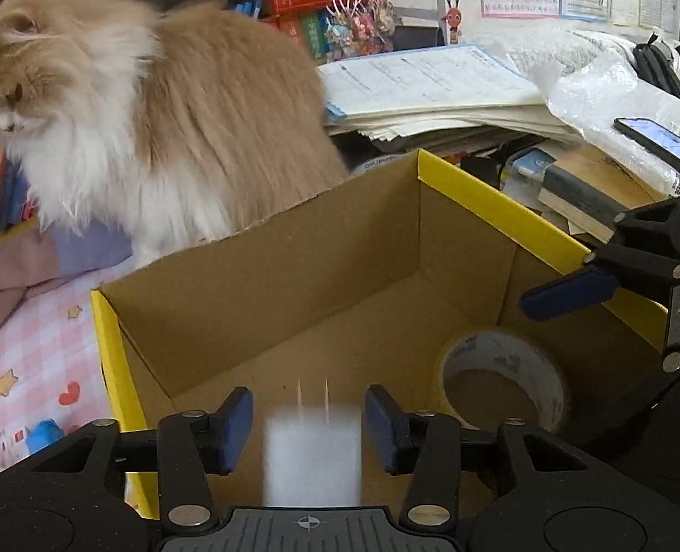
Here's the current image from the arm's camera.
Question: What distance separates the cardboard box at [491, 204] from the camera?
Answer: Around 24.5 centimeters.

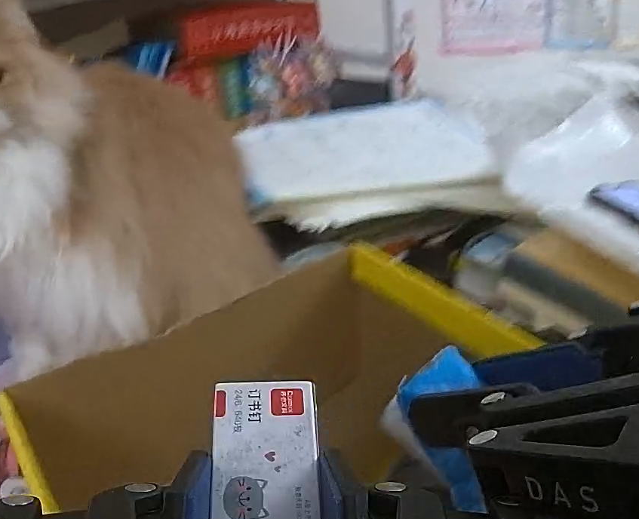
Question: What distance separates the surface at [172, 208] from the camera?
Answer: Around 39.9 centimeters.

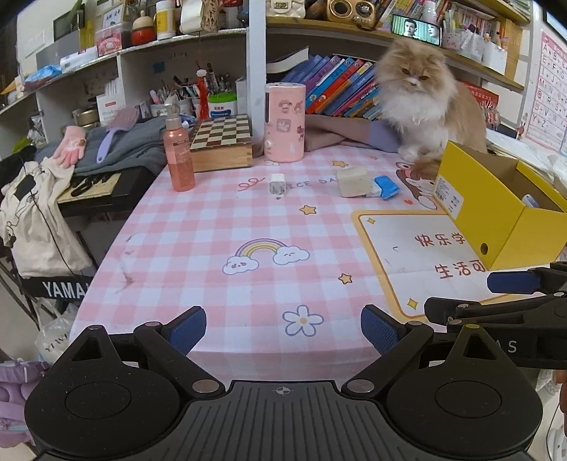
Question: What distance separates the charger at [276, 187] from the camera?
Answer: Around 43.8 centimeters.

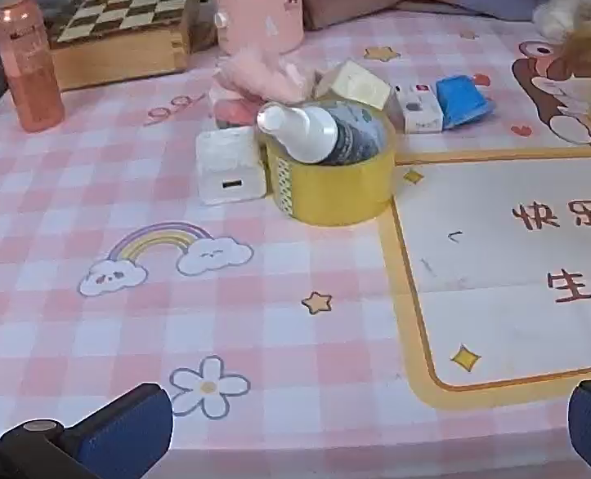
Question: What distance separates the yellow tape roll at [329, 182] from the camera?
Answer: Around 36.6 centimeters.

